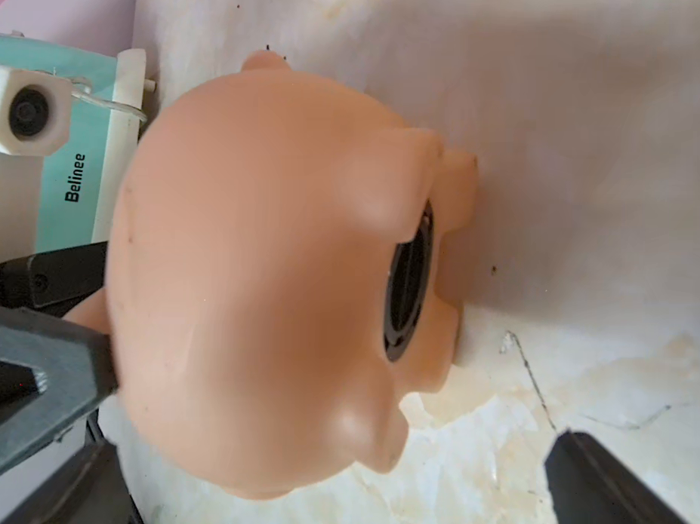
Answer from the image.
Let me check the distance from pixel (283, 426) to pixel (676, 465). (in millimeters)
95 millimeters
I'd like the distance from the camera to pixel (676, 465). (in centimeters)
13.2 centimeters
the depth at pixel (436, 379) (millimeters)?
179 millimeters
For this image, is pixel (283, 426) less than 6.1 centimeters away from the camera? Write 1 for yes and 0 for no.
0
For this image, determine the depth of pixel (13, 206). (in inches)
8.3 inches
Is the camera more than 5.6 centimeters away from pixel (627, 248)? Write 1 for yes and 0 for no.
1
